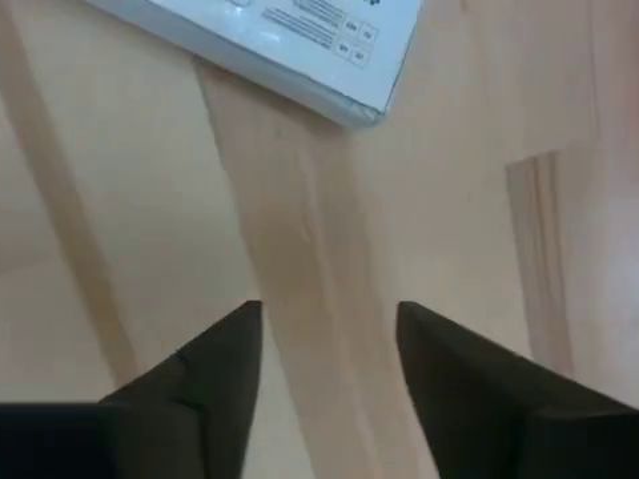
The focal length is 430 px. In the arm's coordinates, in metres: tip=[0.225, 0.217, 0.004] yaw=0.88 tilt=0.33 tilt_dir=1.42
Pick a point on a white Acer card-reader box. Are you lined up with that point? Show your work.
White Acer card-reader box: pixel (320, 48)
Spot straight below the gripper: (305, 291)
Gap right in the image ≈ 0.004 m
Gap up in the image ≈ 0.068 m
Image right, in the arm's axes = (cos(yaw), sin(yaw)) = (cos(0.88), sin(0.88)) = (0.637, 0.771)
Image up, in the arm's axes = (-sin(yaw), cos(yaw)) = (-0.771, 0.637)
Move = gap right × image right + gap up × image up = 0.004 × (0.637, 0.771) + 0.068 × (-0.771, 0.637) = (-0.050, 0.046) m
New position = tip + move = (0.225, 0.217) + (-0.050, 0.046) = (0.175, 0.263) m
Length of the move = √((-0.050)² + 0.046²) = 0.068 m
Lined up (within 0.02 m)? 0.068 ≥ 0.02, so no
